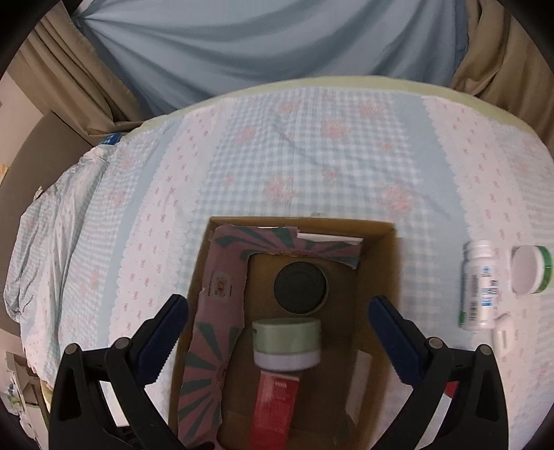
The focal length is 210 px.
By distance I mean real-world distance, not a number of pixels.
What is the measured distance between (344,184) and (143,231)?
368 millimetres

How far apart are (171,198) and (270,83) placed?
373 millimetres

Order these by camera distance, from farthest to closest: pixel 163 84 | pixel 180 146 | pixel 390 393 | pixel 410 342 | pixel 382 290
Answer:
pixel 163 84, pixel 180 146, pixel 390 393, pixel 382 290, pixel 410 342

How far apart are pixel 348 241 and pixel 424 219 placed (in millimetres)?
146

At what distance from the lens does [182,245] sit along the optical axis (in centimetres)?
31.5

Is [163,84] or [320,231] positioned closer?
[320,231]

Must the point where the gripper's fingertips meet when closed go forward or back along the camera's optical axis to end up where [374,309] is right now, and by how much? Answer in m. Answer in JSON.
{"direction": "back", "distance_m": 0.035}

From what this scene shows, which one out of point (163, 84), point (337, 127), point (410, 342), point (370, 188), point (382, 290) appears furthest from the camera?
point (163, 84)

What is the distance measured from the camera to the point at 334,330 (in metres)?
0.213

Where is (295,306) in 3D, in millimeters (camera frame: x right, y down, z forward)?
(17, 68, 194)

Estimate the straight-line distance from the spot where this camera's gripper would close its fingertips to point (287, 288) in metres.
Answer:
0.076

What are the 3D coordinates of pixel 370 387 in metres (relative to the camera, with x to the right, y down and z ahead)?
(0.069, 0.114, 0.117)

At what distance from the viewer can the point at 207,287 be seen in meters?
0.186

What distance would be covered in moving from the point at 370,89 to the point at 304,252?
379 mm

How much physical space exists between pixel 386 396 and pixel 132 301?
41.5 cm

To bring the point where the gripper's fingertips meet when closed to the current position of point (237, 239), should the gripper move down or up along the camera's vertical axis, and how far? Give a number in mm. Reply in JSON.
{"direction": "up", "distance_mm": 32}

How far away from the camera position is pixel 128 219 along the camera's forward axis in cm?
38.6

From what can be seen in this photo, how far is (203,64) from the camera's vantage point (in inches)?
22.01

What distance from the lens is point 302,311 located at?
7.54 inches

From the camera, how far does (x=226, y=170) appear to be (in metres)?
0.349

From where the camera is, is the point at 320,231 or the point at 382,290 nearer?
the point at 382,290

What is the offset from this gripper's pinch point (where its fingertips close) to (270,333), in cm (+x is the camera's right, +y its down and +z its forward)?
(-0.8, 4.9, 4.3)

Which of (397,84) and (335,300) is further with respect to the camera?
(397,84)

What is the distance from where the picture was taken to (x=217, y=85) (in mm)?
653

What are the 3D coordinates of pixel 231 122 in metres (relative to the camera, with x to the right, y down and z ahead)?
(-0.099, -0.243, 0.402)

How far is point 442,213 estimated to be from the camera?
0.729 ft

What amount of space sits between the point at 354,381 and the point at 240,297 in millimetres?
154
